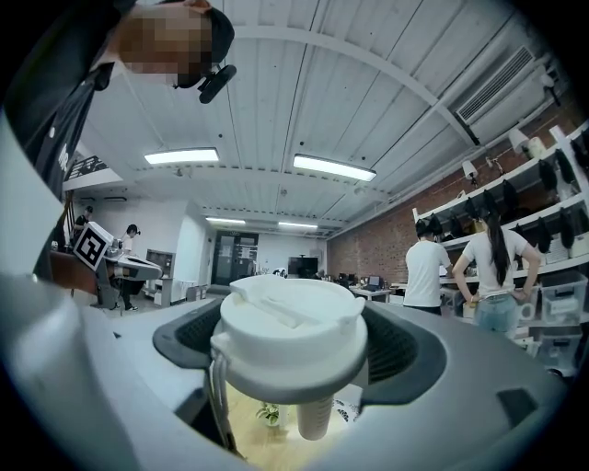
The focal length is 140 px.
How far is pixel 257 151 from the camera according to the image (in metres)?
2.135

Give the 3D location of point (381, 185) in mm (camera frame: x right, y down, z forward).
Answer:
(2075, -1079, 2782)

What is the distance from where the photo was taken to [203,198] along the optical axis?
12.237 feet

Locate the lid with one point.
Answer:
(290, 336)

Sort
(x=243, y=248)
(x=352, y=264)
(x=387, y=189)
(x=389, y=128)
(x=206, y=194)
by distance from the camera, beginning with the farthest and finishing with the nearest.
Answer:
(x=243, y=248) → (x=352, y=264) → (x=206, y=194) → (x=387, y=189) → (x=389, y=128)

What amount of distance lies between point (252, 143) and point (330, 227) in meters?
4.348

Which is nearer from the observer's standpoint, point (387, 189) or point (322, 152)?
point (322, 152)

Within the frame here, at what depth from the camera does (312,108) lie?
138.4 cm

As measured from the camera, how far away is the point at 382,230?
3216mm

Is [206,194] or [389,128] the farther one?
[206,194]

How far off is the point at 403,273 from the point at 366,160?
2418 mm

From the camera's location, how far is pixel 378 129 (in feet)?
4.982

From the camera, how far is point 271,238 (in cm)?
586.4

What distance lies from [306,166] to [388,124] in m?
1.343

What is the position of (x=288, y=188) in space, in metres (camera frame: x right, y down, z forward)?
(-0.051, -1.054, 3.226)

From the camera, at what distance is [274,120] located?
157.0 centimetres

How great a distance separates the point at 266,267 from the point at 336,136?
5026 millimetres

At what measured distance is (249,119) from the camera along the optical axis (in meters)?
1.538
